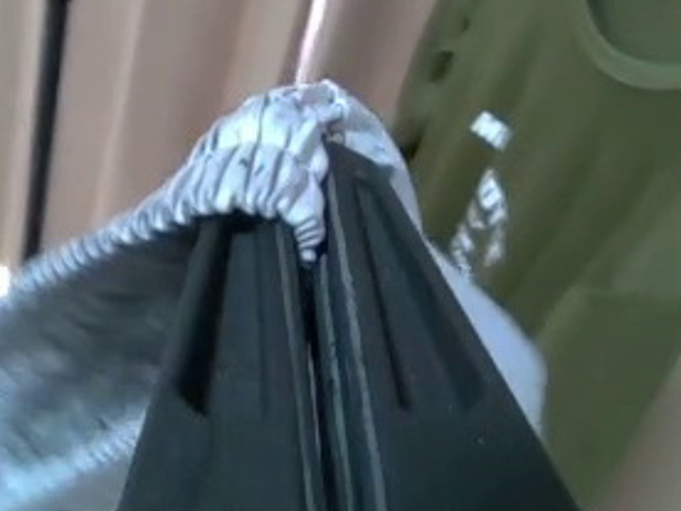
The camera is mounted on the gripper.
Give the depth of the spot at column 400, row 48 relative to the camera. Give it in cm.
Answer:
Maybe 79.4 cm.
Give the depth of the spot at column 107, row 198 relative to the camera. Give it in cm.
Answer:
Maybe 104.5 cm.
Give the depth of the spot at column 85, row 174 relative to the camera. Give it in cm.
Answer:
Maybe 103.2 cm.
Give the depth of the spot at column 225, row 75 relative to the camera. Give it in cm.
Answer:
Maybe 87.5 cm.
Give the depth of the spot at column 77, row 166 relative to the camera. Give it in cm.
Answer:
Maybe 103.3 cm.
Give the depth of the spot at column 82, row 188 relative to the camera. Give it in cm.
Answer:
Maybe 104.8 cm.
